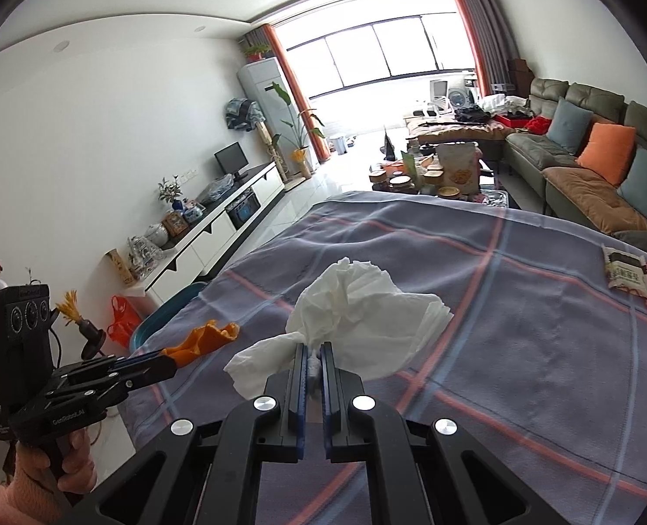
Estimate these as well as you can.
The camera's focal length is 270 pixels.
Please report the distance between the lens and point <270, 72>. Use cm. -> 266.8 centimeters
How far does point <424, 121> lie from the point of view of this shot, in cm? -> 237.2 centimeters
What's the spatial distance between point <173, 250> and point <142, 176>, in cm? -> 72.2 centimeters
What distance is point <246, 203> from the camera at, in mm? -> 2276 millimeters
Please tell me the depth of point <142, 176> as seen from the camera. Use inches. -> 65.9 inches
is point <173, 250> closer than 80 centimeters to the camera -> no
